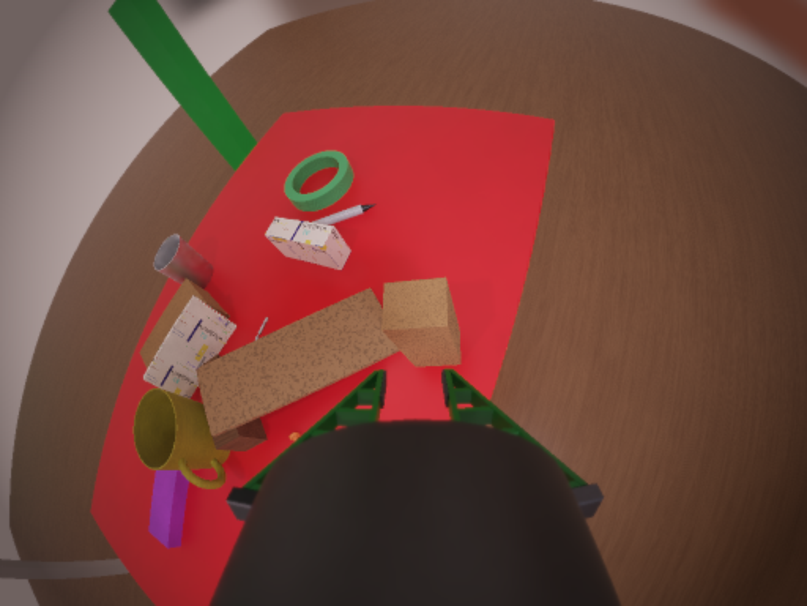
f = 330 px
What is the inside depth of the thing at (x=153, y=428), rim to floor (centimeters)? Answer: 9
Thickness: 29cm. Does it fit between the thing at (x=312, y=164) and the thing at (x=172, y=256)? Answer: No
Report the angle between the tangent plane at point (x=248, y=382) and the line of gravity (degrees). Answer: 75
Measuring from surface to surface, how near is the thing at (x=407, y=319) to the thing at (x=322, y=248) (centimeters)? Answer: 12
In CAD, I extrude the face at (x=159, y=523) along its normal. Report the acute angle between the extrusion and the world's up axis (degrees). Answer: 0
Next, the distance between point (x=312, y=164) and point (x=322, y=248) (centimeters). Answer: 20
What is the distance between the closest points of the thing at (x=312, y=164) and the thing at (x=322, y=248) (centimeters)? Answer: 5
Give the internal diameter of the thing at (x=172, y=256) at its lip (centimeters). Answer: 6
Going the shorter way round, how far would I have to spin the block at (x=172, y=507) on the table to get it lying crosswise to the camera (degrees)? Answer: 78
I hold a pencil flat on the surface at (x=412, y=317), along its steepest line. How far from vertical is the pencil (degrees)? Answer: 89
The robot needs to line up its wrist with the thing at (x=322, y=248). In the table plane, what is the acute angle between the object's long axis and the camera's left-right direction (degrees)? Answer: 22
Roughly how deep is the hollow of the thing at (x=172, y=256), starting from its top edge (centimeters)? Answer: 8
